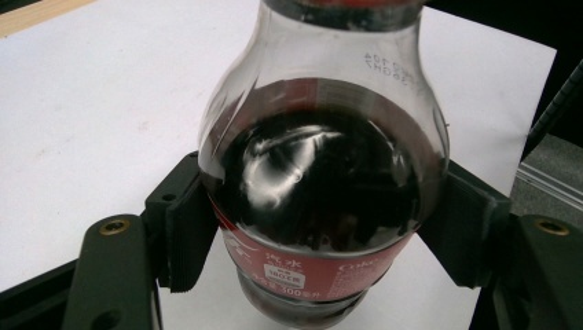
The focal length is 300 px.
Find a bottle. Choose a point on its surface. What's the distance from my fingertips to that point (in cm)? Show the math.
Where the fingertips would meet: at (317, 185), depth ≈ 11.4 cm
Bottle: at (322, 156), depth ≈ 6.5 cm
Forward = object depth - fingertip depth = 6.5 - 11.4 = -4.9 cm
Right of the fingertips ≈ -0.3 cm
Down from the fingertips ≈ -0.9 cm
Total distance = √(forward² + right² + down²) = √((-4.9)² + (-0.3)² + (-0.9)²) = 5.0 cm
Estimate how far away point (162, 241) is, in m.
0.077
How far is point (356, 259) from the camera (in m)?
0.070
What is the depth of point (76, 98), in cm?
27.0
